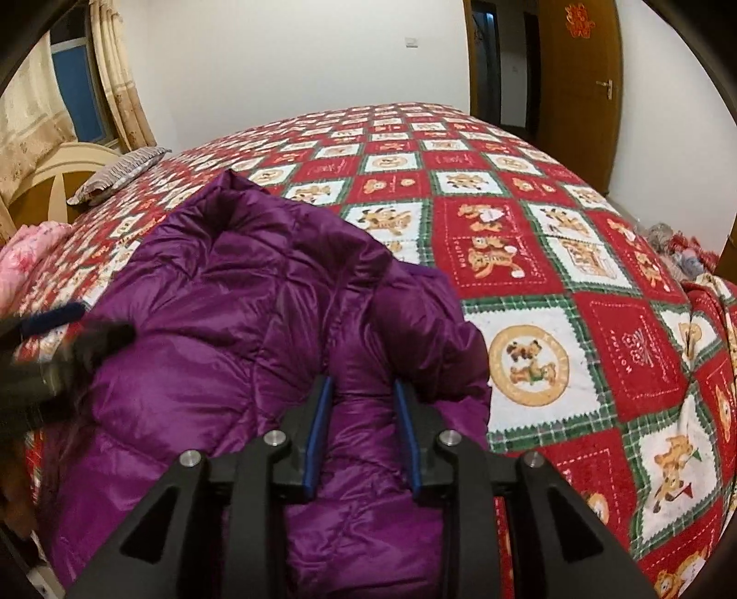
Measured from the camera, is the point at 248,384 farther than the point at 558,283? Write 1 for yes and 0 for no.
0

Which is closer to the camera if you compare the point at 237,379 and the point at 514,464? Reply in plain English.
Of the point at 237,379 and the point at 514,464, the camera is closer to the point at 514,464.

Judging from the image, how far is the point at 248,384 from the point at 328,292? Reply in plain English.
Measured point to point, the point at 248,384 and the point at 328,292 are 0.054 m apart.

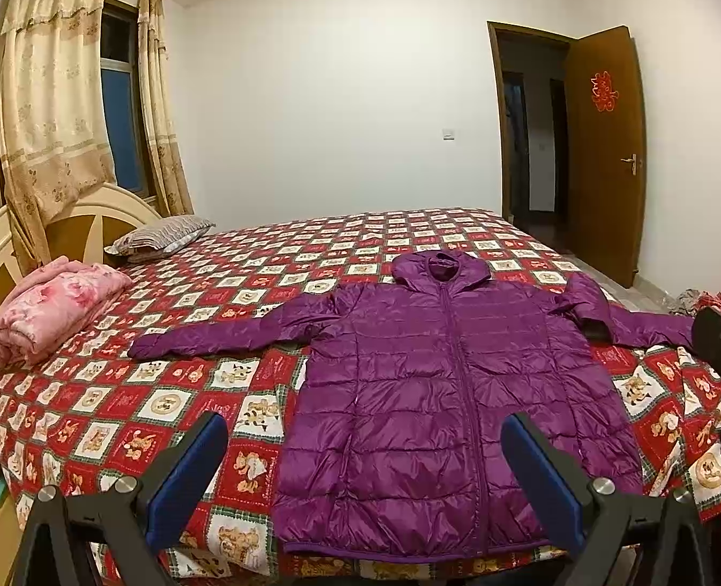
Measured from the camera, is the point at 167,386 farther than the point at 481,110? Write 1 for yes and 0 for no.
0

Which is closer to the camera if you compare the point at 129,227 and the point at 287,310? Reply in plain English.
Of the point at 129,227 and the point at 287,310, the camera is closer to the point at 287,310.

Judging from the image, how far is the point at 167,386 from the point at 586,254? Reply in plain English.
Measured point to point, the point at 167,386 and the point at 586,254 are 3.116 m apart.

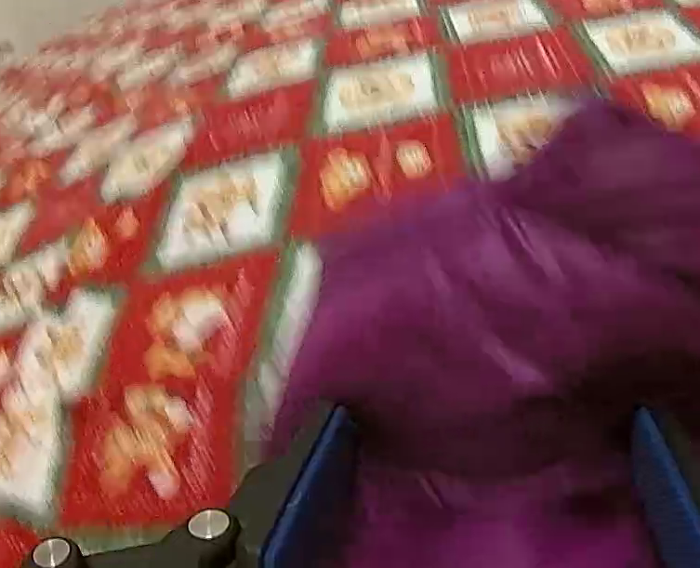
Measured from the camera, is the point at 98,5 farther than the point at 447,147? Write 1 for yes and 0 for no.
1

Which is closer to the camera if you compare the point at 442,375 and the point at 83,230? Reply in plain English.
Of the point at 442,375 and the point at 83,230, the camera is closer to the point at 442,375.

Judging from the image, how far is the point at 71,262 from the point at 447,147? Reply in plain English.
Measured point to point, the point at 71,262 and the point at 447,147 are 0.264 m apart.

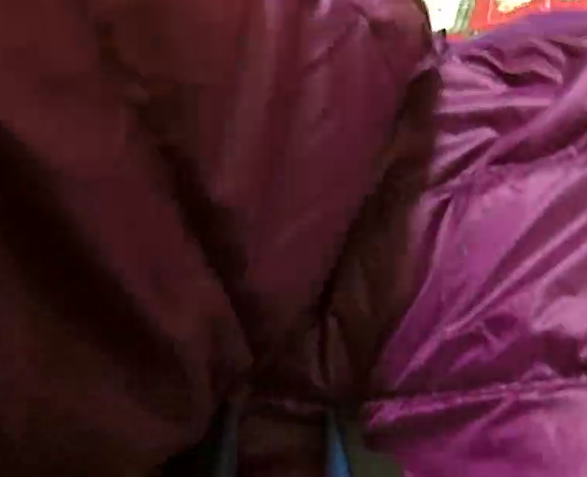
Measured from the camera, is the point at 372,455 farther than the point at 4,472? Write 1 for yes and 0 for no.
1

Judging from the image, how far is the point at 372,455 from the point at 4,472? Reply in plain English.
Measured point to point, the point at 372,455 and the point at 4,472 are 0.067 m apart.

